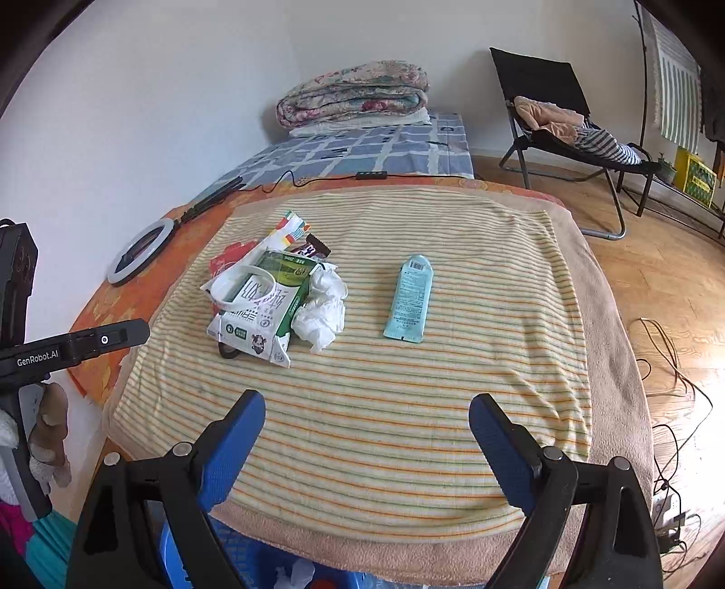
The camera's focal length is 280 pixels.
The answer for where the striped terry towel at pixel (366,448) is vertically in the image relative to the tissue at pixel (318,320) is down.
Sliding the pale blue tube over to the striped terry towel at pixel (366,448) would move it in the image in this vertical direction: down.
